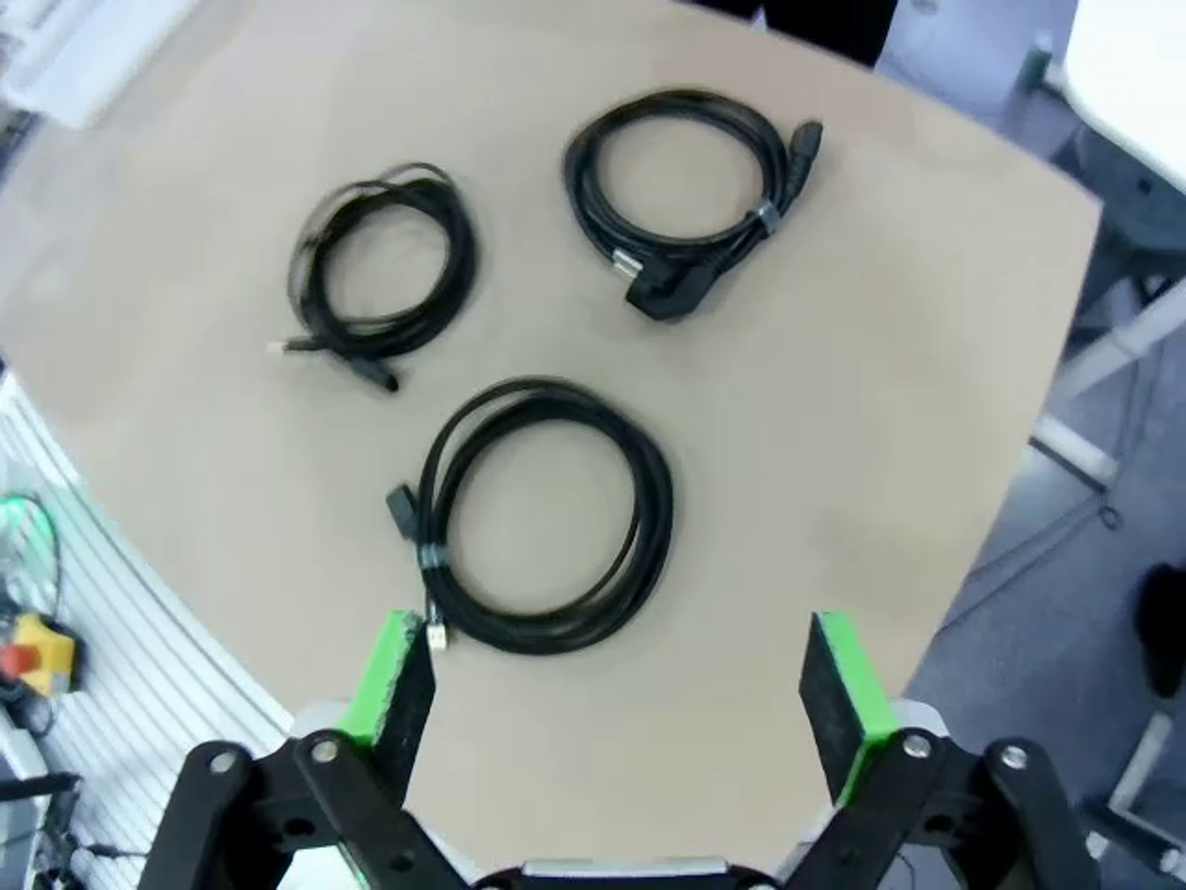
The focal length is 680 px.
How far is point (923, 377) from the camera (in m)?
0.365
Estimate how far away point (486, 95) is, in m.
0.463
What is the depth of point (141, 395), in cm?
47.4
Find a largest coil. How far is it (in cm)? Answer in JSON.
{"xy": [653, 508], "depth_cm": 36.7}
